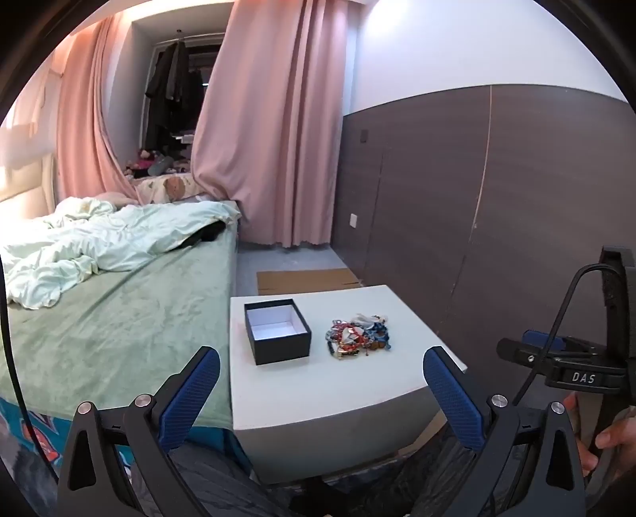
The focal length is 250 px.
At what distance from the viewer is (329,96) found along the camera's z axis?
148.9 centimetres

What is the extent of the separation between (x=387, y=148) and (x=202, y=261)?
1.110 m

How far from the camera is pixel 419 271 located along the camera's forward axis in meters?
1.051

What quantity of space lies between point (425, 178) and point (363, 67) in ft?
4.072

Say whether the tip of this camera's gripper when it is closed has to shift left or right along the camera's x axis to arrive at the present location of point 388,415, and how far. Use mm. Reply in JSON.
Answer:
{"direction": "right", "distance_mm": 122}

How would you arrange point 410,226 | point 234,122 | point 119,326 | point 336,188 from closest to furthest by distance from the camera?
1. point 119,326
2. point 410,226
3. point 234,122
4. point 336,188

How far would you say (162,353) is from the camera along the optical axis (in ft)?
1.246

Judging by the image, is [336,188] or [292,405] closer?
[292,405]

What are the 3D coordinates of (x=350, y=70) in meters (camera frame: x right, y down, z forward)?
(0.255, -1.724, 1.495)

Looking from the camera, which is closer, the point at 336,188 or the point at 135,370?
the point at 135,370

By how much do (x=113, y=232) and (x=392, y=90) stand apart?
162.3 cm

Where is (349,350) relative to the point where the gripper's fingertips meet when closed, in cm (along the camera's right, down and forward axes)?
(5.5, 10.4, 31.4)

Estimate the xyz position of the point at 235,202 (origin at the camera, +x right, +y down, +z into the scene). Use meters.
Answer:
(-0.625, -0.546, 1.665)

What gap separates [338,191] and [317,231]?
0.380m

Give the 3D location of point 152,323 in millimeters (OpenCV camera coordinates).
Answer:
(-370, 104, 443)

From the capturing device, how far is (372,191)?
1404mm

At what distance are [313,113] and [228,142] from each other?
0.662 metres

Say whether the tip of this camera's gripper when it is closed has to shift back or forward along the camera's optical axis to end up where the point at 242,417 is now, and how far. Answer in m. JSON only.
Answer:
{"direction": "forward", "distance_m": 0.168}

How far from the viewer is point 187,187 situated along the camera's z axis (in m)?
1.623

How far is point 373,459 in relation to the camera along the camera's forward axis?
1.676ft

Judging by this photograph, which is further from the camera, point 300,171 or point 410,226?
point 300,171

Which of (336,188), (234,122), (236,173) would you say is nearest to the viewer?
(234,122)

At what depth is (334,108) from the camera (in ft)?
5.134

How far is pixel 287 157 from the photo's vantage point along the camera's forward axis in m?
1.634

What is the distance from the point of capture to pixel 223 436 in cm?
29.1

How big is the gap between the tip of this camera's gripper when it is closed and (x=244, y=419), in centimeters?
26.1

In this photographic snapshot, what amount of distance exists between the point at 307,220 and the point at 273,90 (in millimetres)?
1090
